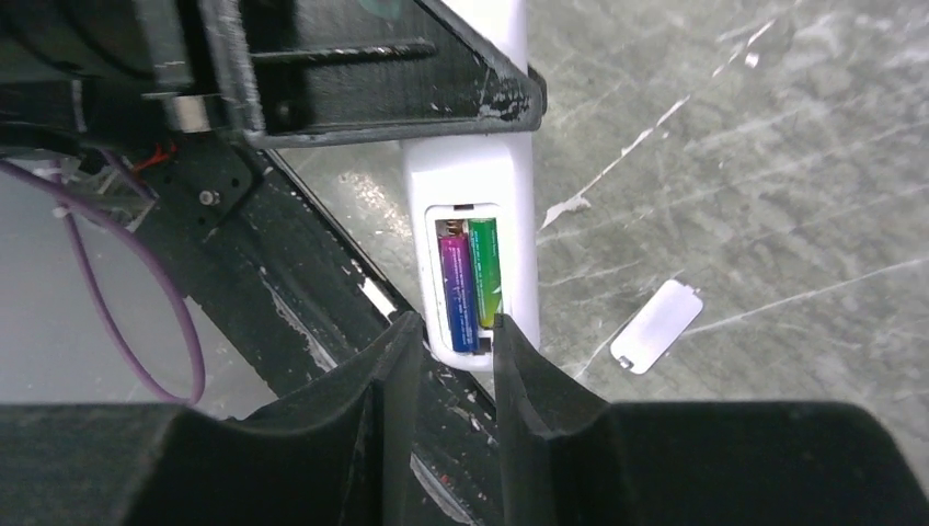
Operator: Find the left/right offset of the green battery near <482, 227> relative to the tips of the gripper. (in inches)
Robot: 0.3 inches right
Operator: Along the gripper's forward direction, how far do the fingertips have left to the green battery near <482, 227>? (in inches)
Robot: About 1.3 inches
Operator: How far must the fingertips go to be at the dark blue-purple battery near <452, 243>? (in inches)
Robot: About 1.2 inches
